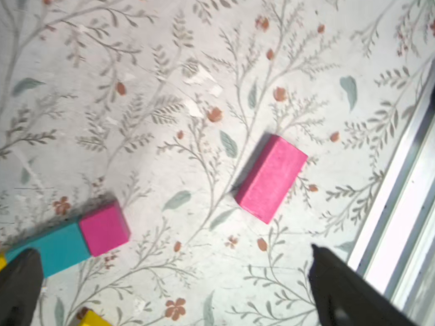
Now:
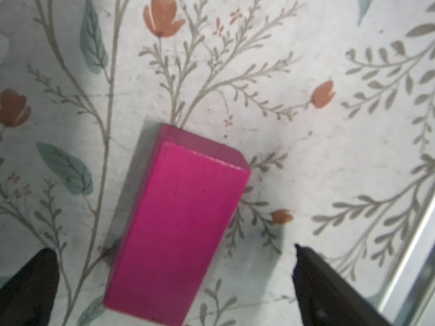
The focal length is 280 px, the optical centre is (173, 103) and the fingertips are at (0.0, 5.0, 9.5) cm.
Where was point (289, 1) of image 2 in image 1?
[325, 99]
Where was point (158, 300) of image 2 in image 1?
[260, 208]
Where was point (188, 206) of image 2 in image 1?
[277, 170]
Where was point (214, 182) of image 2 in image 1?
[289, 162]
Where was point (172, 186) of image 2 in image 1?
[272, 159]
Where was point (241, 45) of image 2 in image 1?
[306, 110]
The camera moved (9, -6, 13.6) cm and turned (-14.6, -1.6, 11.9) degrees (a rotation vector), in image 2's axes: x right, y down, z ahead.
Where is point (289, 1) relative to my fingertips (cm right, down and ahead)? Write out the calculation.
Match in image 1: (325, 99)
Lens distortion: small
Without the rotation = (325, 99) rotated by (14.6, 1.6, -11.9) degrees = (332, -9)
Shift in x = 332 − 289 = 43 px
Pixels from centre = 332 − 173 = 159 px
Depth = (focal length × move right − pixels from centre × move ahead) / shift = (280 × 9 − 159 × 13.6) / 43 = (2520 − 2162.4) / 43 = 357.6 / 43 = 8.3 cm
Right of the camera ≈ 3.5 cm
Down from the camera ≈ -2.9 cm
Offset = (right, down, depth) − fingertips = (3.5, -2.9, 8.3) − (0.0, 5.0, 9.5) = (3.5, -7.9, -1.2) cm
Between the fingers? no
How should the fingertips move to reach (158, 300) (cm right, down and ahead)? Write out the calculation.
Match in image 1: (260, 208)
Lens distortion: small
Without the rotation = (260, 208) rotated by (14.6, 1.6, -11.9) degrees = (276, 114)
Shift in y = 114 − 300 = -186 px
Pixels from centre = 114 − 103 = 11 px
Depth = (focal length × move down − pixels from centre × move ahead) / shift = (280 × (-6) − 11 × 13.6) / (-186) = (-1680 − 149.6) / (-186) = -1829.6 / (-186) = 9.8 cm
Right of the camera ≈ -0.5 cm
Down from the camera ≈ 6.5 cm
Offset = (right, down, depth) − fingertips = (-0.5, 6.5, 9.8) − (0.0, 5.0, 9.5) = (-0.5, 1.5, 0.3) cm
Between the fingers? maybe
